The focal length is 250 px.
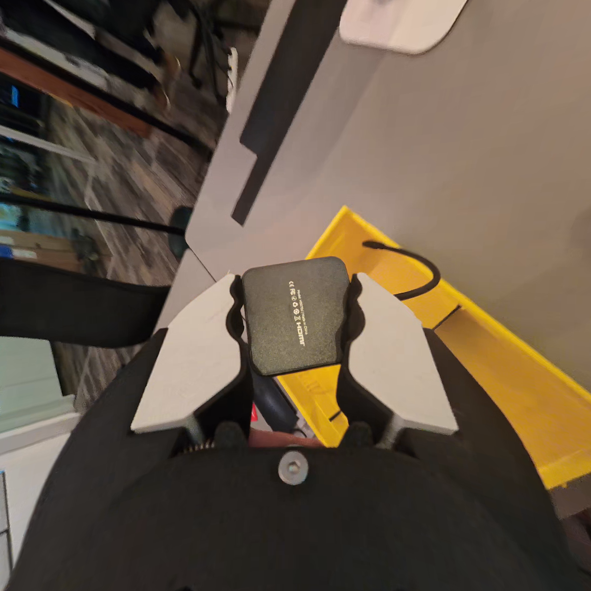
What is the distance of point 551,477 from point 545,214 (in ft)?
0.774

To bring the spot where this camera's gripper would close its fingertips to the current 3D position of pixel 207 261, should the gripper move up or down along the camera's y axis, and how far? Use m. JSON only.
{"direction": "up", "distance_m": 0.071}

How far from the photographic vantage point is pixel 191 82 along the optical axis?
1824 millimetres

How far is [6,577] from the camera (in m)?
2.699

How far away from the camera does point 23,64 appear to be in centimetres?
157.6

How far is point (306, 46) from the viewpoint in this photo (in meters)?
0.404

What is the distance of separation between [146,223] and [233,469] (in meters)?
1.894

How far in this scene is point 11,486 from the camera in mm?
3175

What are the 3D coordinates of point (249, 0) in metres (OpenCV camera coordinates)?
(-0.269, -1.735, 1.458)

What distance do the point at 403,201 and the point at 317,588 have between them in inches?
14.01

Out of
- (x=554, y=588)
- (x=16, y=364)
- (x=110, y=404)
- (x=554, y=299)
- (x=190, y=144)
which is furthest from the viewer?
(x=16, y=364)

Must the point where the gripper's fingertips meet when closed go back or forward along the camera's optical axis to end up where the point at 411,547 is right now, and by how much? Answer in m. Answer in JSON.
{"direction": "back", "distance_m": 0.103}

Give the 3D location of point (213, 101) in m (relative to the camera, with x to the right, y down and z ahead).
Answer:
(-0.554, -1.312, 1.676)

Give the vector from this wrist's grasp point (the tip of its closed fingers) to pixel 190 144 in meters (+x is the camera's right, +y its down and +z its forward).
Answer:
(-0.767, -1.091, 1.667)

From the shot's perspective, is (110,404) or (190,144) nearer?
(110,404)

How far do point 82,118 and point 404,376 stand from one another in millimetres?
5191

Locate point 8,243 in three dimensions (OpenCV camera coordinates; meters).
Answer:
(-2.957, -0.538, 2.557)

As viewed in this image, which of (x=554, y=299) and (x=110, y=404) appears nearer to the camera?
(x=110, y=404)

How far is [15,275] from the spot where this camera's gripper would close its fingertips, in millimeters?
969

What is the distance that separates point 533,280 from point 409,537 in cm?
30.8

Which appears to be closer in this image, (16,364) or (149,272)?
(149,272)

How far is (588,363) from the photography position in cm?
22.7

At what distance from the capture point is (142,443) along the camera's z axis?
0.057 m

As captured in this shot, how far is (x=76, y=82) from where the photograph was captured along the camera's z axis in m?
1.275

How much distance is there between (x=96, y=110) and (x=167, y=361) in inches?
109.16

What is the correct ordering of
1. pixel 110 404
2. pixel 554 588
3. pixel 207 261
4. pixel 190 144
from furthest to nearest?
1. pixel 190 144
2. pixel 207 261
3. pixel 110 404
4. pixel 554 588

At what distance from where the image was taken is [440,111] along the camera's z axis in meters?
0.293
